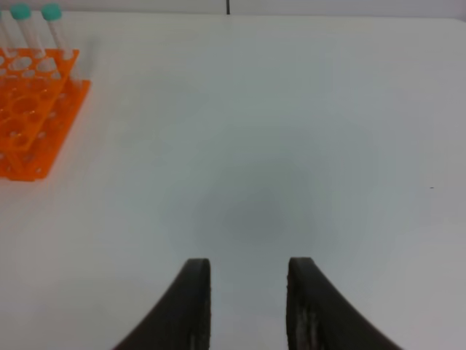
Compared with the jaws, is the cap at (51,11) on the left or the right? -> left
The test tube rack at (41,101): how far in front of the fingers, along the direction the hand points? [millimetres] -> roughly 345 millimetres
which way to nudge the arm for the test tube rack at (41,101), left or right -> left
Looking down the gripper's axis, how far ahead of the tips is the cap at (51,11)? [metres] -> roughly 0.379 metres
